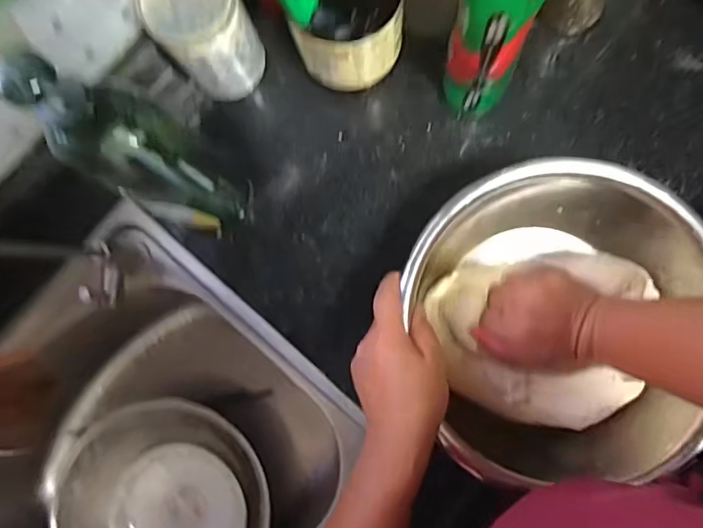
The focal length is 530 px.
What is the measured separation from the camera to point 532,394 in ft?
1.52

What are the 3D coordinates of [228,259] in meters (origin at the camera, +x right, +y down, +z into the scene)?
(-0.127, -0.005, 0.556)

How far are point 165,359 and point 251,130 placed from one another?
0.35m

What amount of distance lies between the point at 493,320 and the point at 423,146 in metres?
0.20

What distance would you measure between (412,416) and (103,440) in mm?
505

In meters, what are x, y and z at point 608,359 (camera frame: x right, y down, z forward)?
(0.205, 0.076, 0.409)

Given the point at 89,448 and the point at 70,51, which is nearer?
the point at 70,51

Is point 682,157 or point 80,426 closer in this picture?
point 682,157

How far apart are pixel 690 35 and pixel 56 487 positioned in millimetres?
907

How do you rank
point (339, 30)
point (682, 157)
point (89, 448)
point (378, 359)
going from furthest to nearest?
point (89, 448) > point (682, 157) > point (339, 30) > point (378, 359)

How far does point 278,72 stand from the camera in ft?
1.85

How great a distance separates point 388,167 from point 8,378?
380 millimetres

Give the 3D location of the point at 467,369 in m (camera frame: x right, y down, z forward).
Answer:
(0.104, 0.095, 0.467)

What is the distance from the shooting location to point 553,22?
0.54 metres

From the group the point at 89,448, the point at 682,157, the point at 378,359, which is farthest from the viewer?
the point at 89,448

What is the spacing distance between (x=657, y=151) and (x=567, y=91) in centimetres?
11.0

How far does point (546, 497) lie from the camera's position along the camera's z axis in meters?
0.35

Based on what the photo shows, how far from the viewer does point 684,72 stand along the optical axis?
53.4 centimetres

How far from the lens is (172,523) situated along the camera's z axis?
0.72m

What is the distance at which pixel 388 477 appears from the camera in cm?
37.3

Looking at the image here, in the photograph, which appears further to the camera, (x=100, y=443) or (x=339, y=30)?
(x=100, y=443)

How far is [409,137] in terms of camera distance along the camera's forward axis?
0.55 metres

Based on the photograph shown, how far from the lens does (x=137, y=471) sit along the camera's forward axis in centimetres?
72.7
